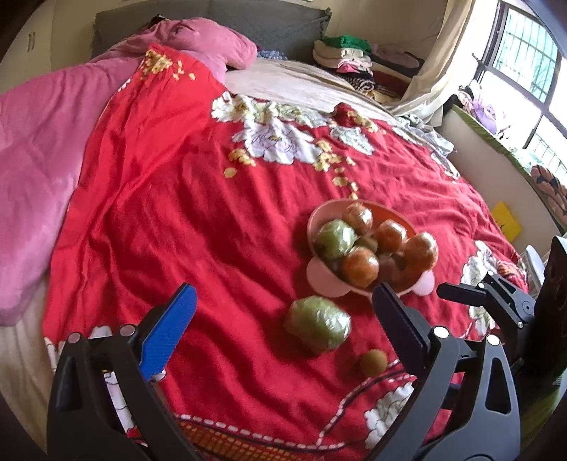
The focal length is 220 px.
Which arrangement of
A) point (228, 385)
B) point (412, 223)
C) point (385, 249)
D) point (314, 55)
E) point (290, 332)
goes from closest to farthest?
point (228, 385)
point (290, 332)
point (385, 249)
point (412, 223)
point (314, 55)

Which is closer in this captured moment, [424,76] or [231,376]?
[231,376]

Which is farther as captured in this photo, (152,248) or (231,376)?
(152,248)

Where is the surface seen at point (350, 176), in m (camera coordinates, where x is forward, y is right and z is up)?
(0.321, 0.104, 0.079)

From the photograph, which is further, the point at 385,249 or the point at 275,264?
the point at 385,249

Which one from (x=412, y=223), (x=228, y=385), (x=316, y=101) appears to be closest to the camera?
(x=228, y=385)

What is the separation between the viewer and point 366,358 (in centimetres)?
15.8

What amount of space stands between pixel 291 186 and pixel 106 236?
23.7cm

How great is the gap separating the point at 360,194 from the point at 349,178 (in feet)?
0.10

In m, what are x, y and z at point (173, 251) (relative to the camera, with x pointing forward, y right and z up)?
(0.193, -0.107, -0.024)

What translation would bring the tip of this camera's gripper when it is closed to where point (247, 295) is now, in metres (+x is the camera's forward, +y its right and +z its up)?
(0.052, -0.031, -0.025)

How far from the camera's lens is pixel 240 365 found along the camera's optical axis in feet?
0.45

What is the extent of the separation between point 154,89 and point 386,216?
0.38 metres

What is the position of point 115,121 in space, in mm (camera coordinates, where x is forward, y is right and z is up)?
(187, -209, 131)

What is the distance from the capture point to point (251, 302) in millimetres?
179

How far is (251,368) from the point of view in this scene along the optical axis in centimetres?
13.7

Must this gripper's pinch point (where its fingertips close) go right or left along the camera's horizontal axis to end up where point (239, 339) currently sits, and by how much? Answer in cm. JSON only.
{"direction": "left", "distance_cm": 3.4}

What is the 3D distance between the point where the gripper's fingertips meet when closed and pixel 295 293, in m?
0.07

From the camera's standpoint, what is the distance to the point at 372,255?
8.20 inches

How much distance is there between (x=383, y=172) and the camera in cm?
36.2

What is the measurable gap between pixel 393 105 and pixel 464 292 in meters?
1.74

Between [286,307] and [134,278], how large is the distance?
5.58 inches

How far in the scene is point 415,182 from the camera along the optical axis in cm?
36.5

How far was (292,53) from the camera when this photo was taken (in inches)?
59.09

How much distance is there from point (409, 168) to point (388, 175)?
69 millimetres

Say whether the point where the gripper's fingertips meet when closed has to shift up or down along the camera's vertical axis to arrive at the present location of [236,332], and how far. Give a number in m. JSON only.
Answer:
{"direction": "down", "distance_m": 0.048}

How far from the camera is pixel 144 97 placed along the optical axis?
0.718ft
